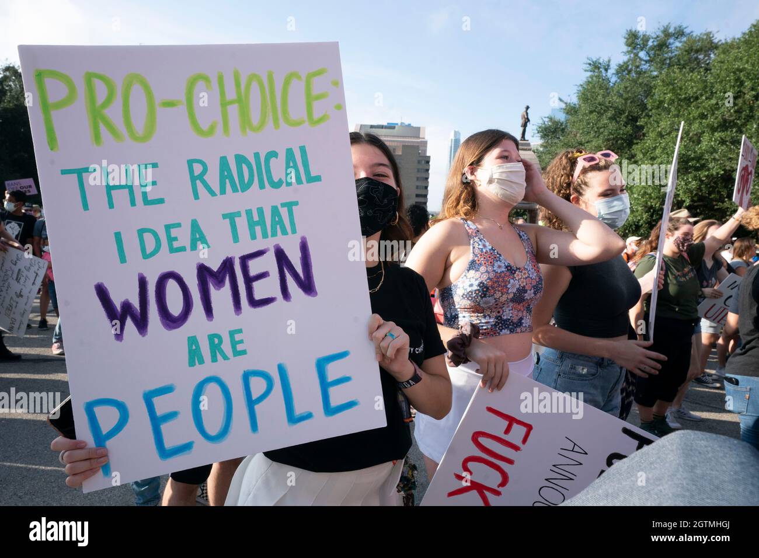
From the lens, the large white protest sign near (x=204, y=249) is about 1.02 metres away.
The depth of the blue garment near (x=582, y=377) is 1.75 metres.
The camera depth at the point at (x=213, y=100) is 1.02 metres.
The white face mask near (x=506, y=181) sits 1.57 metres from the camera.
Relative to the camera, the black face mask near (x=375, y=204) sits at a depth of 1.26 metres.
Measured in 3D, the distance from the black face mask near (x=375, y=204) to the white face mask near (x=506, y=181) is 0.47 metres.
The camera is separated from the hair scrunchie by 1.32 metres.
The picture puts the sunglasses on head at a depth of 1.87 metres.
